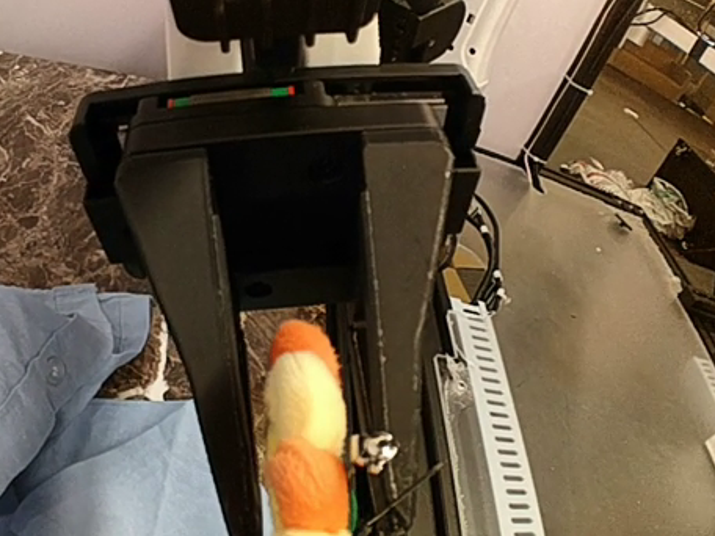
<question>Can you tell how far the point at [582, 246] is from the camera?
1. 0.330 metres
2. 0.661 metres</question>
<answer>2</answer>
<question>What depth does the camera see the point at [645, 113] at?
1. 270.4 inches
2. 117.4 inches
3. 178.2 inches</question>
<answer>3</answer>
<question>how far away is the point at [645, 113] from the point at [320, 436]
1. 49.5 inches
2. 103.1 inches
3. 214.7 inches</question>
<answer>3</answer>
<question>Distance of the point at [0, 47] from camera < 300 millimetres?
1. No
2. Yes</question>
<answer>1</answer>
